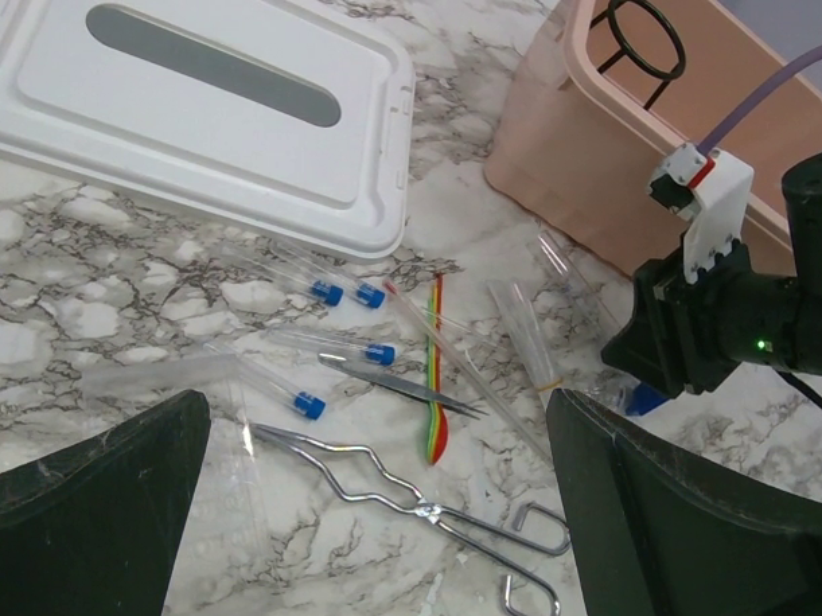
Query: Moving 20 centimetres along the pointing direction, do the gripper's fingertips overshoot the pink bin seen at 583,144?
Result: No.
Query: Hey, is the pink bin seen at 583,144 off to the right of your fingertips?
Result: Yes.
